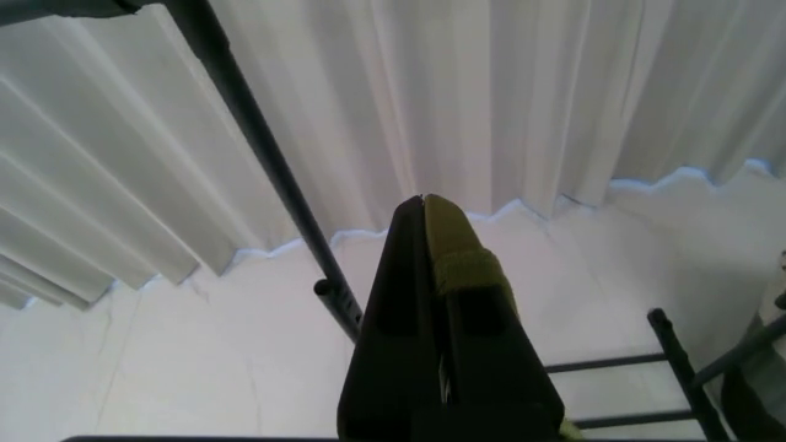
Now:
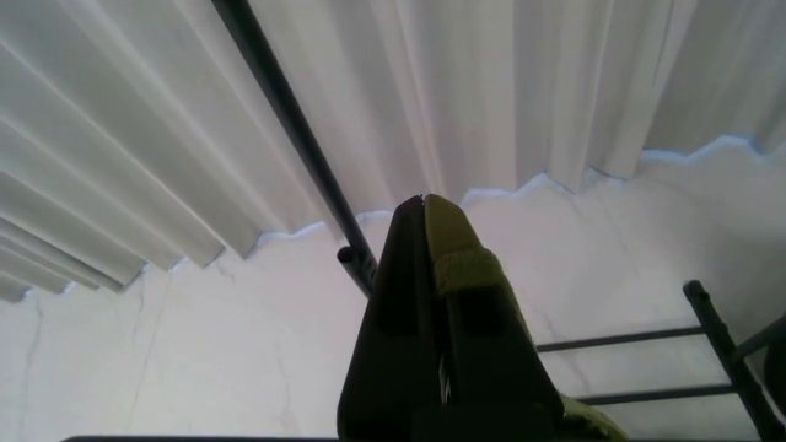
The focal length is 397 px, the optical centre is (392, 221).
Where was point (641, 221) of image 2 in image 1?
[609, 249]
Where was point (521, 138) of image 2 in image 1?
[496, 166]
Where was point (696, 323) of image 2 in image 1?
[660, 350]
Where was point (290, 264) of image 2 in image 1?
[266, 284]
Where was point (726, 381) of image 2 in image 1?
[686, 407]
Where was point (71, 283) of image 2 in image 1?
[34, 298]
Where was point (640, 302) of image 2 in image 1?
[607, 328]
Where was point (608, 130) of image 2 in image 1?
[579, 161]
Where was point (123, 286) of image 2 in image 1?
[89, 304]
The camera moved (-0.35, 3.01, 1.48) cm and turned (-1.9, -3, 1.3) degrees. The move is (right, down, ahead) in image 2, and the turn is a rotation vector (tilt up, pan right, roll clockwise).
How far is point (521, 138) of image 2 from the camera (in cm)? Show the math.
Same point in image 1: (496, 166)
Lens distortion: small
Corrected for the turn = (496, 166) rotated by (1.9, 3, -1.3) degrees = (518, 149)
Parallax in y = 149 − 138 = 11 px
Pixels from centre = 149 − 221 = -72 px
Depth = (focal length × move down − pixels from centre × move ahead) / parallax = (397 × 3.01 − (-72) × 1.48) / 11 = (1194.97 − (-106.56)) / 11 = 1301.53 / 11 = 118.3 cm
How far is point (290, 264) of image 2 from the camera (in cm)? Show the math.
Same point in image 1: (266, 284)
Lens distortion: small
Corrected for the turn = (266, 284) rotated by (1.9, 3, -1.3) degrees = (290, 272)
Parallax in y = 272 − 264 = 8 px, too small to triangulate
Depth by eye ≈ 142.2 cm
